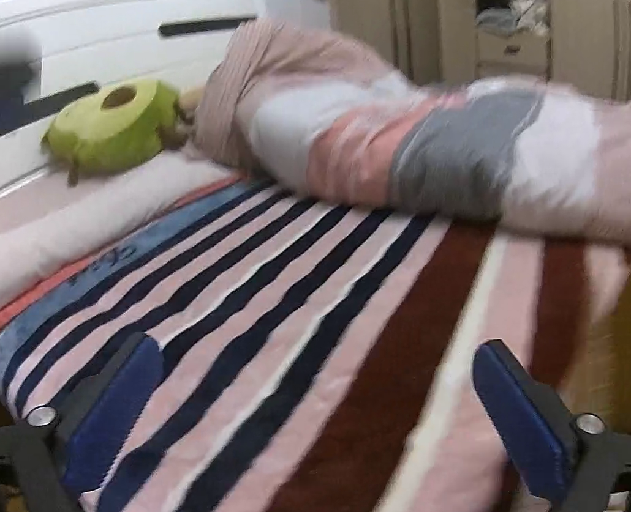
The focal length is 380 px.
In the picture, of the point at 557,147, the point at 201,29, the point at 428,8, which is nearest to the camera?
the point at 557,147

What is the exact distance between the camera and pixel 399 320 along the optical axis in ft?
1.313

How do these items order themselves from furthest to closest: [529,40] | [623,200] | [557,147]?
[529,40] > [557,147] > [623,200]

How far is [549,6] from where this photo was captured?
52.25 inches

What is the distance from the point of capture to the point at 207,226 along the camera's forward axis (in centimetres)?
64.8

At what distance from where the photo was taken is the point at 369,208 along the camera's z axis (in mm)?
662

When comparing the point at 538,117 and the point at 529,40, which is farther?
the point at 529,40

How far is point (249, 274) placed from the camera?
51.4 centimetres

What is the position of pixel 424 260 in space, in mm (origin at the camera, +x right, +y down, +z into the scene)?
(148, 8, 498)

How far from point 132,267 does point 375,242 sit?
38.0 cm

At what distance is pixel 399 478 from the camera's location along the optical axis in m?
0.247

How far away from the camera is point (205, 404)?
334mm

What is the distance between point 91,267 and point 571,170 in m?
0.770

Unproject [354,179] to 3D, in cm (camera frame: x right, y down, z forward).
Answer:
(6.5, -12.7, 62.0)

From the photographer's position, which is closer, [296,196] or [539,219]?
[539,219]

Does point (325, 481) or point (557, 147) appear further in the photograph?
point (557, 147)

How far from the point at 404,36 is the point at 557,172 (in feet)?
5.891

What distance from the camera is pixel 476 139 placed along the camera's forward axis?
531mm

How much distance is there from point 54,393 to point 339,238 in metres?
0.456

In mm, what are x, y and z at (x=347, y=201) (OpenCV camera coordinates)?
(57, -96, 663)

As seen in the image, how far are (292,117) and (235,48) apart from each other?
290 mm

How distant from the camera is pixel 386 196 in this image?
0.611 meters

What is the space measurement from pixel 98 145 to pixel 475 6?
6.408 feet
